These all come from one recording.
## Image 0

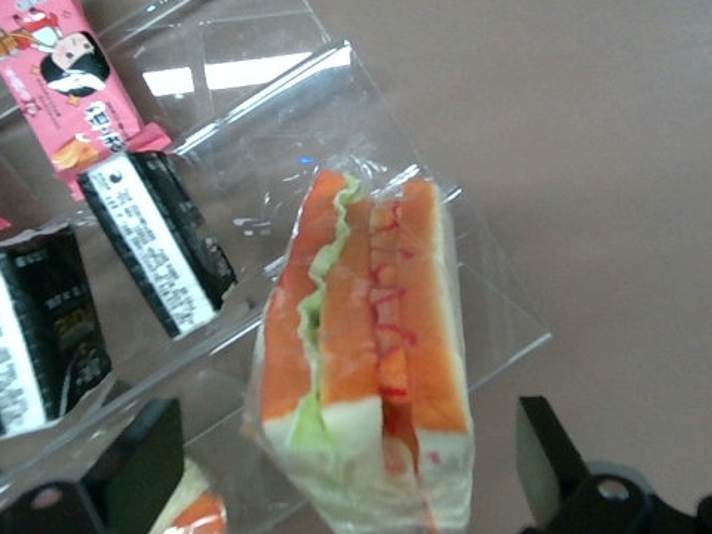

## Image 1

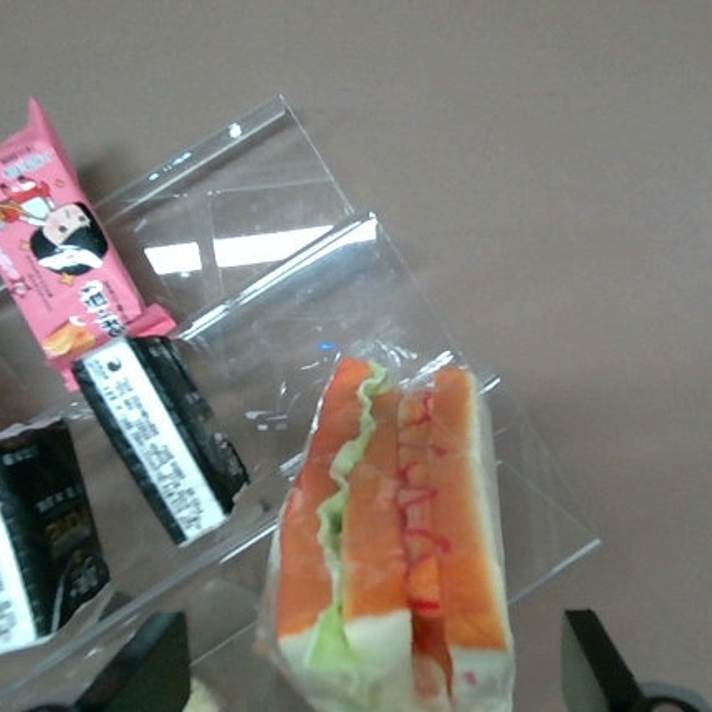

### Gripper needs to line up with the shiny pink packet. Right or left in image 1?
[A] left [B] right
A

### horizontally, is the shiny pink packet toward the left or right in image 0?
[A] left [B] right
A

